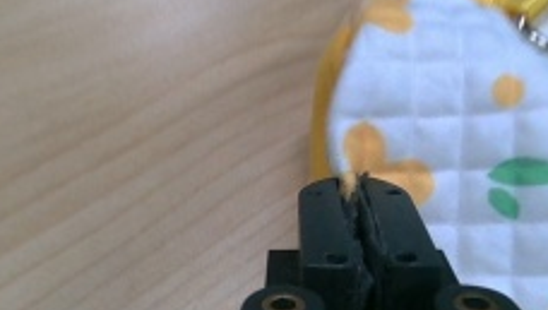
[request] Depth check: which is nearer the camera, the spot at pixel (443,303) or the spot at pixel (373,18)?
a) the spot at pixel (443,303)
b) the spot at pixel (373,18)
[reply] a
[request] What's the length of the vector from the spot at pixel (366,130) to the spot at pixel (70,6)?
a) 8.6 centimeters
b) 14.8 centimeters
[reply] b
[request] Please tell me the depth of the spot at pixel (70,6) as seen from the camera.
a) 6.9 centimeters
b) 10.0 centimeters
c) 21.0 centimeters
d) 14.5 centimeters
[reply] c
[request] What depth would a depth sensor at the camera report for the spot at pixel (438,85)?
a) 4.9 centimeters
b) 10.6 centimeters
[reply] b
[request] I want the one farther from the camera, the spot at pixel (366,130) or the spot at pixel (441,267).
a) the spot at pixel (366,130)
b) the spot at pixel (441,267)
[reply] a
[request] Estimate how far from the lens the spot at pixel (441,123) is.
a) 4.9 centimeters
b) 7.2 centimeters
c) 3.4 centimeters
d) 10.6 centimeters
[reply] d
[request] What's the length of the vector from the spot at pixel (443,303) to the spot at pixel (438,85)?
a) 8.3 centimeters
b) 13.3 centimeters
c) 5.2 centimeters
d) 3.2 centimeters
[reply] c
